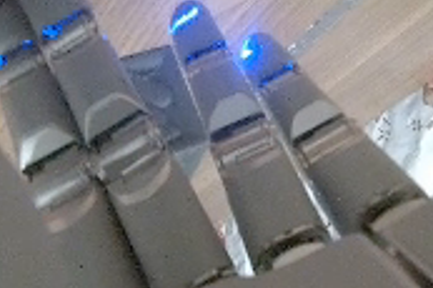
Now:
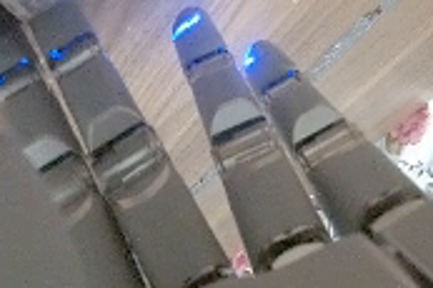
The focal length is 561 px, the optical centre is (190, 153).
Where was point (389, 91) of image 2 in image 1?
[428, 35]
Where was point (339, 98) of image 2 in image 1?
[375, 34]
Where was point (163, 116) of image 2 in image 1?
hidden
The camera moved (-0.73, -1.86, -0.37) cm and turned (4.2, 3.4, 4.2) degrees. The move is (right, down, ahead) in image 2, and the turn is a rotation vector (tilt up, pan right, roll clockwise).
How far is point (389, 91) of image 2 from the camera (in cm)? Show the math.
Match in image 1: (428, 35)
Lens distortion: small, but non-square pixels can throw off triangulation
Depth: about 45.2 cm
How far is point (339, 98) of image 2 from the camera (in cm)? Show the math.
Match in image 1: (375, 34)
Lens distortion: small, but non-square pixels can throw off triangulation
Depth: about 40.3 cm
